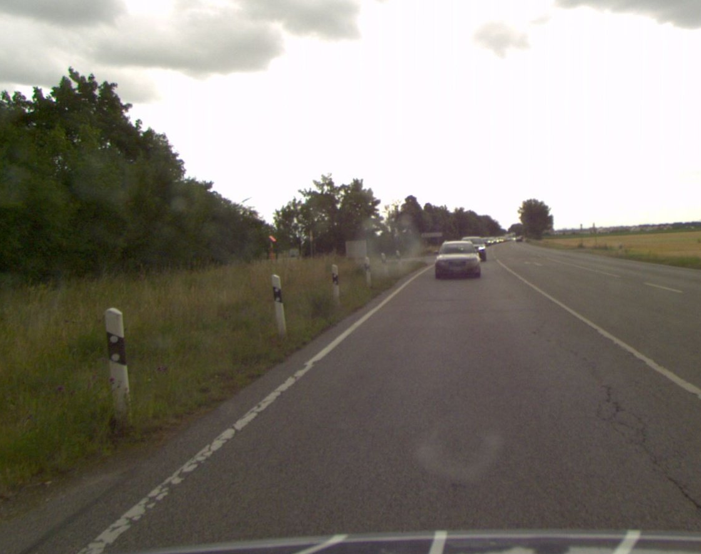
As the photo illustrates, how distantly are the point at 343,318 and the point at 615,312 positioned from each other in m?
5.71

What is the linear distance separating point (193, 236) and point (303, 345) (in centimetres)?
2043

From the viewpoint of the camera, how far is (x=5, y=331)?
1044 centimetres

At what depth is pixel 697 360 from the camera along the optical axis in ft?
22.2

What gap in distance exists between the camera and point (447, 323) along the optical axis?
36.5 feet

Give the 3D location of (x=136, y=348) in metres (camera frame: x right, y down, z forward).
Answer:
(-3.34, 1.14, 10.09)

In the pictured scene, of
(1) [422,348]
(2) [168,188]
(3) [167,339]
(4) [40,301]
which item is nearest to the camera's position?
(1) [422,348]

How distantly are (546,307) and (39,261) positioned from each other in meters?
16.2

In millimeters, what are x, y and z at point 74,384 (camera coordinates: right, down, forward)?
(-3386, 1338, 8055)

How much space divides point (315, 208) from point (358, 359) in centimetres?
7033

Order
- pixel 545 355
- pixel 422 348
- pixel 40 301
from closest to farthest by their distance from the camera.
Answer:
pixel 545 355, pixel 422 348, pixel 40 301

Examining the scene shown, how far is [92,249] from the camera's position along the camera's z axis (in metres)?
22.4

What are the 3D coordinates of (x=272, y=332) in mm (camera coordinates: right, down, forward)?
(-1213, 940, 10293)

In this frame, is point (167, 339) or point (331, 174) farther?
point (331, 174)

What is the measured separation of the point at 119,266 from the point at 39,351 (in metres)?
15.1

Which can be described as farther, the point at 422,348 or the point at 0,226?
the point at 0,226

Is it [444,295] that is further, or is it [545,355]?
[444,295]

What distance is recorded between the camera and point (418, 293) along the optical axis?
17.3 metres

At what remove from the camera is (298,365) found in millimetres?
8160

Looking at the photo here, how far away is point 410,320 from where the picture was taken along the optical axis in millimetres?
11803

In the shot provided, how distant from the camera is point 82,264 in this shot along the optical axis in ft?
71.1

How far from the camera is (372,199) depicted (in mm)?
71809

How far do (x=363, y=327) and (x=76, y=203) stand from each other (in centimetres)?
1520
